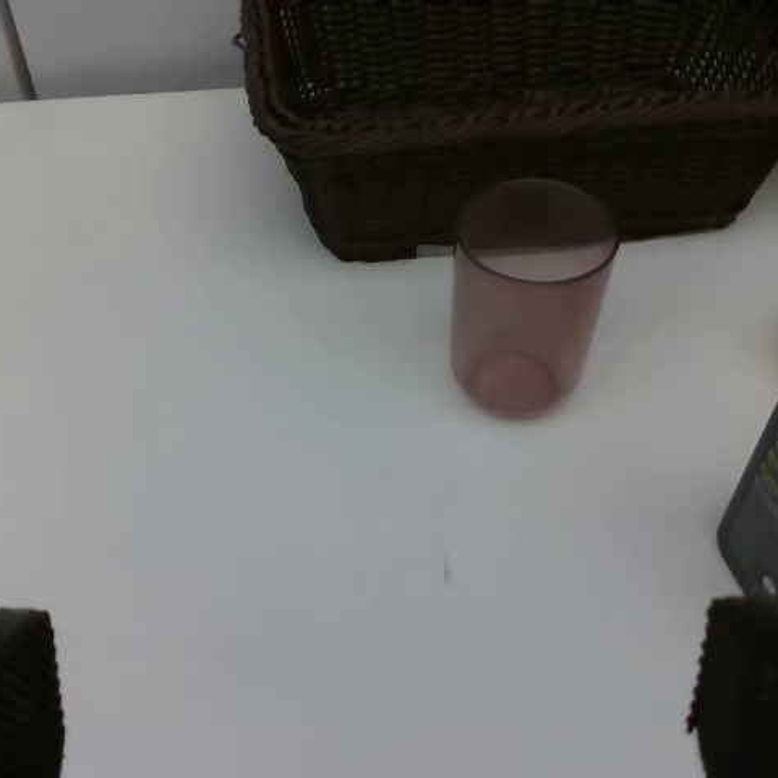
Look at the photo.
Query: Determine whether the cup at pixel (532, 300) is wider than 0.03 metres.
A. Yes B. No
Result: A
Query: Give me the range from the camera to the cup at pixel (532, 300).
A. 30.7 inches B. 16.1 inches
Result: B
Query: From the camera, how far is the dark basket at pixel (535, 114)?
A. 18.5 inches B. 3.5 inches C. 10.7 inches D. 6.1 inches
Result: A
